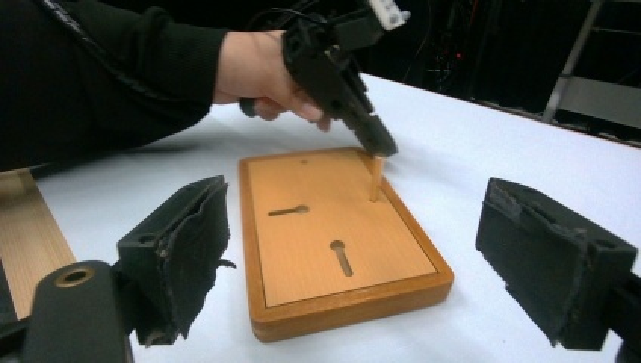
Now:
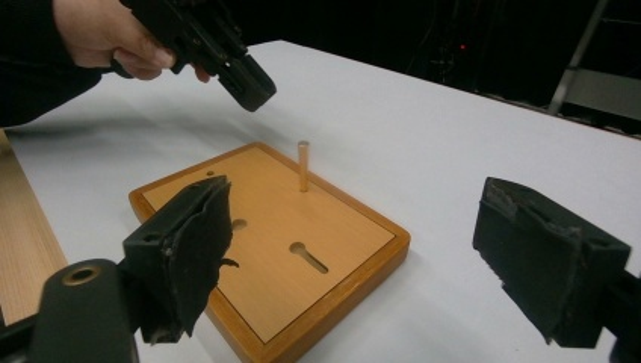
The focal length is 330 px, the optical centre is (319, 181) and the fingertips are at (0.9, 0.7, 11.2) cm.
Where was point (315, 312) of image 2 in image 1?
[318, 303]
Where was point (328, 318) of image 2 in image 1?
[329, 314]
